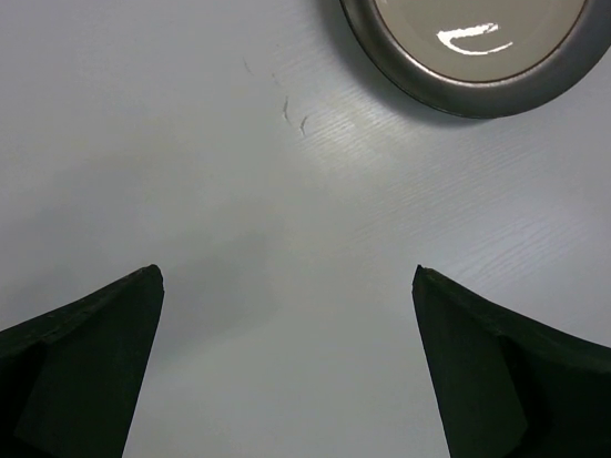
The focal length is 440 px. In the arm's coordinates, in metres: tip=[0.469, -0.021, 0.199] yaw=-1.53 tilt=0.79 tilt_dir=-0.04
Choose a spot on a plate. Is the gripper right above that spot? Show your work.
Plate: pixel (491, 23)
Where the gripper would land: (276, 227)
Gap right in the image ~ 0.160 m
Gap up in the image ~ 0.150 m
Image right, in the arm's axes = (cos(yaw), sin(yaw)) = (cos(-1.53), sin(-1.53)) = (0.041, -0.999)
Image up, in the arm's axes = (-sin(yaw), cos(yaw)) = (0.999, 0.041)
Move = gap right * image right + gap up * image up = 0.160 * (0.041, -0.999) + 0.150 * (0.999, 0.041) = (0.156, -0.154) m
Target = tip + move = (0.469, -0.021) + (0.156, -0.154) = (0.625, -0.175) m
Length of the move = sqrt(0.156**2 + (-0.154)**2) = 0.219 m
Lined up (within 0.02 m)? 0.219 >= 0.02, so no
